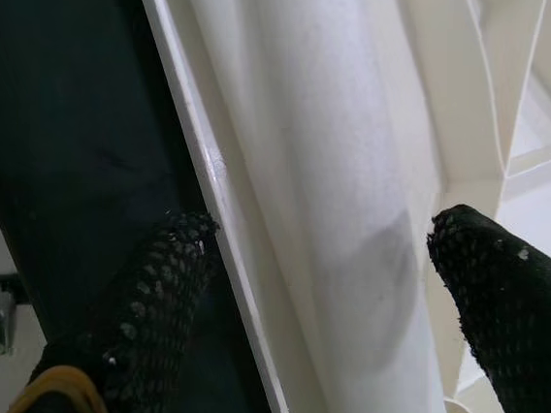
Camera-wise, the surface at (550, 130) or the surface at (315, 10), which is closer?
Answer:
The surface at (315, 10)
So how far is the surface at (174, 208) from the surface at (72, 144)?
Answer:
About 3.9 centimeters
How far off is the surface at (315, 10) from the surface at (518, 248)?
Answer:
About 6.4 centimeters
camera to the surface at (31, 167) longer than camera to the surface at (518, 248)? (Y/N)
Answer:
Y
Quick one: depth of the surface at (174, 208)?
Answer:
About 14.3 centimeters
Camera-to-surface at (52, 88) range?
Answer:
About 13.2 centimeters
